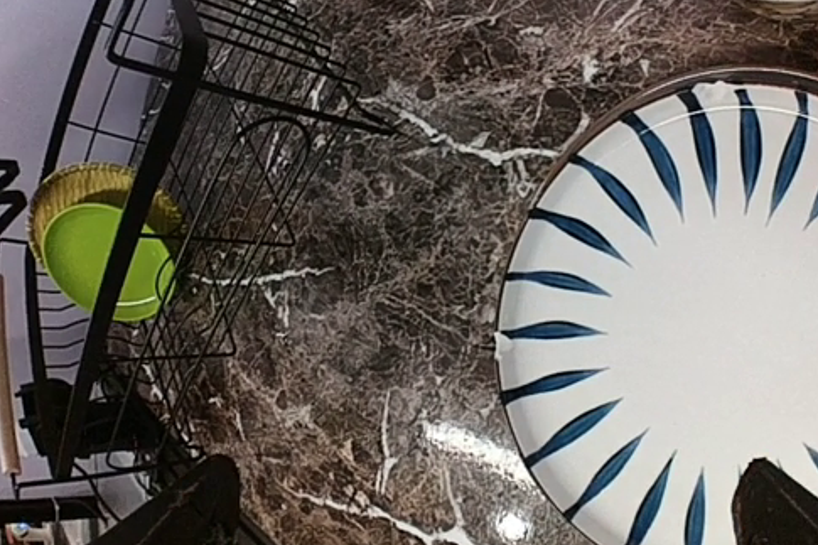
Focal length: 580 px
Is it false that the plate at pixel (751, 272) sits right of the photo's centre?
no

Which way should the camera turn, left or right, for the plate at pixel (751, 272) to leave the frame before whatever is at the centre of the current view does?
left

